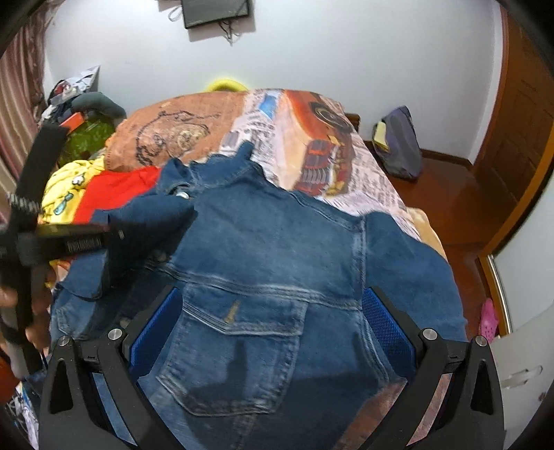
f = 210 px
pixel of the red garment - 118,194
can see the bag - Yes
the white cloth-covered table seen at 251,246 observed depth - Not in the image
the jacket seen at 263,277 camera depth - 0.230 meters
